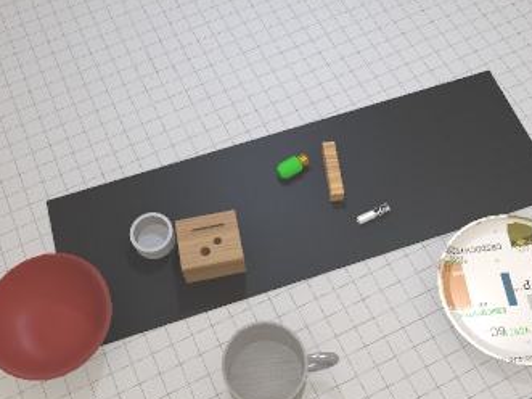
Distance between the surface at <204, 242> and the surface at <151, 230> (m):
0.095
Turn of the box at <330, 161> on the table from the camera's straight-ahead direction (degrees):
3
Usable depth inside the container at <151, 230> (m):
0.024
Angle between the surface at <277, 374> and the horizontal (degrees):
0
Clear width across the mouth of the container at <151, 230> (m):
0.044
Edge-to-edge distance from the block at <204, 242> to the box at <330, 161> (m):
0.126
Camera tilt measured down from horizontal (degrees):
64
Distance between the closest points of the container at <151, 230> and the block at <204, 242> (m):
0.006
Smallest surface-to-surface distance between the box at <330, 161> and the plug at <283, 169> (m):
0.021
